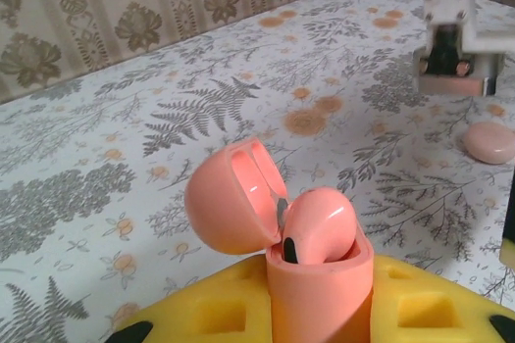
Is it wrong to say that the lid sits right of the tiny earbud at (320, 230) from the camera's point of view?
Yes.

If this photo were flipped vertically, top to bottom, would the tiny earbud at (320, 230) be on the left or right side of the lid?
Right.

